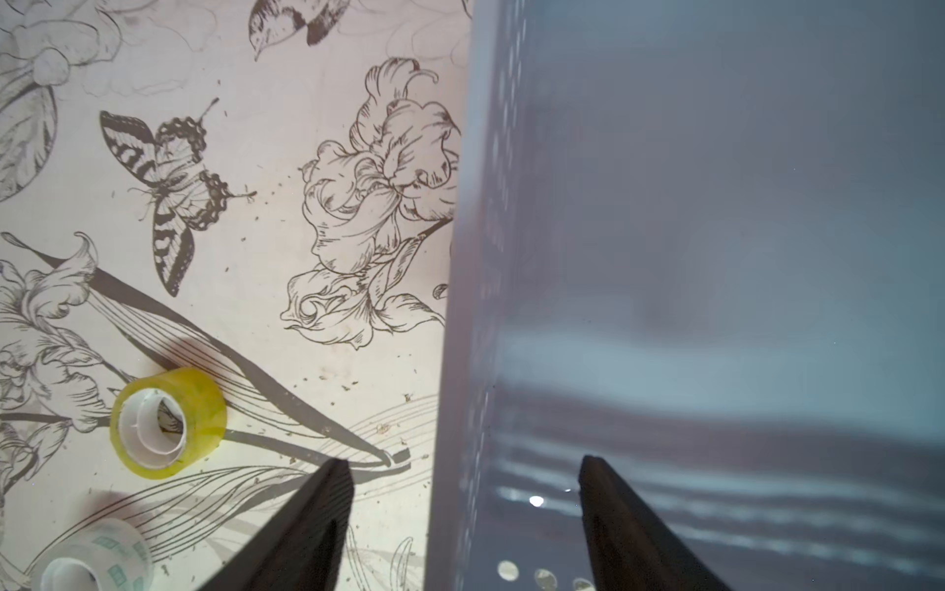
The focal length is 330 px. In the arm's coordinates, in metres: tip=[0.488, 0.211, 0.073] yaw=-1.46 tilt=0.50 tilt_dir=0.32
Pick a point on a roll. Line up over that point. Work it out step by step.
Roll: pixel (162, 450)
Where the gripper would land: (466, 479)
Offset right in the image ≈ -0.154 m
Offset up in the image ≈ -0.021 m (as if seen from straight overhead; perspective puts the point's pixel above the landing spot)
Image right, in the arm's axes = (cos(yaw), sin(yaw)) = (cos(-1.46), sin(-1.46)) = (0.111, -0.994)
Image up, in the arm's axes = (-sin(yaw), cos(yaw)) = (0.994, 0.111)
Move = offset right * image right + offset up * image up = -0.154 * (0.111, -0.994) + (-0.021) * (0.994, 0.111) = (-0.038, 0.151) m
Goal = tip + move = (0.488, 0.211) + (-0.038, 0.151) = (0.450, 0.362) m
Length of the move = sqrt((-0.038)^2 + 0.151^2) = 0.156 m
Lined up before moving (within 0.02 m)? 0.156 >= 0.02, so no
